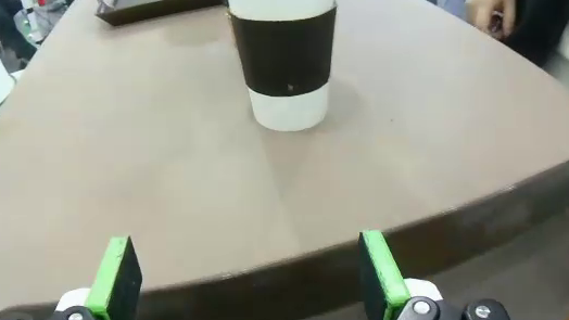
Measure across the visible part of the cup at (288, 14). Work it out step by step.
Actual size ≈ 7.1 cm
Opposite edges: (231, 13), (335, 16)
Size in pixels = √((335 - 231)² + (16 - 13)²) = 104 px
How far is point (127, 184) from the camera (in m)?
0.261
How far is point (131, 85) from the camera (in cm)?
38.8
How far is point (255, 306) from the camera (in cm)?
16.5
